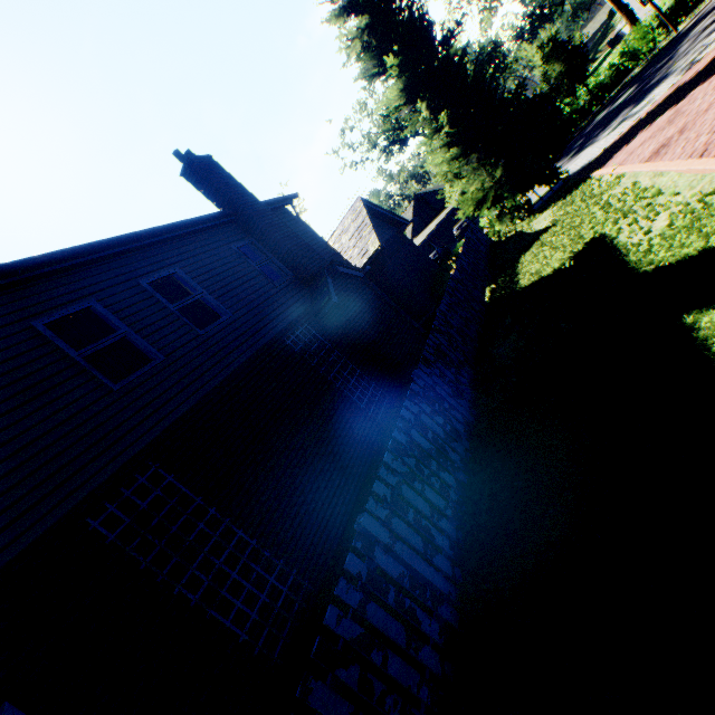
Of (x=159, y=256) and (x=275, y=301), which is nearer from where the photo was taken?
(x=159, y=256)

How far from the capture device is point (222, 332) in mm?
7621

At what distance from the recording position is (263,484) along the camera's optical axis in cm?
615

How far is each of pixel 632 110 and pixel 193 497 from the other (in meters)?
25.4

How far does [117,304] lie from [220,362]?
2.05 metres

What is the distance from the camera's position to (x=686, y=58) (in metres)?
16.8

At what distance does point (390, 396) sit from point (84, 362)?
267 inches

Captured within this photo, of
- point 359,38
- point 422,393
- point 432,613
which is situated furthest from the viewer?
point 359,38

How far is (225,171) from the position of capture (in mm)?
10500

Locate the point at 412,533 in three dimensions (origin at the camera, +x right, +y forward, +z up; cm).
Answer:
(54, 349, -172)

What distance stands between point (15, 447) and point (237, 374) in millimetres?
3385

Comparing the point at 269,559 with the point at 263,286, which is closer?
the point at 269,559

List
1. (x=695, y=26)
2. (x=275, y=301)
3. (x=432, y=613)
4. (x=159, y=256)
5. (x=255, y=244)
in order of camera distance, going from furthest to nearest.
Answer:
(x=695, y=26) → (x=255, y=244) → (x=275, y=301) → (x=159, y=256) → (x=432, y=613)

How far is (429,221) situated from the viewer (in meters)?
45.8

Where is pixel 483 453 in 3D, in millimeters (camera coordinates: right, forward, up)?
(1627, 4629, -1237)

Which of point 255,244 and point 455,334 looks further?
point 255,244

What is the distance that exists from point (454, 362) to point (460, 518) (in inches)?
116

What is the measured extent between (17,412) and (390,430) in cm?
644

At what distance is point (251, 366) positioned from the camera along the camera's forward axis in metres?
7.53

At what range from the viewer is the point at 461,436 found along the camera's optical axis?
506cm

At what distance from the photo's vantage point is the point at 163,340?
6656 millimetres

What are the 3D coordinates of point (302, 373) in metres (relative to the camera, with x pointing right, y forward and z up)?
(-1.28, 8.30, -0.38)

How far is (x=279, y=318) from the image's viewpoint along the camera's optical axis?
29.5 ft
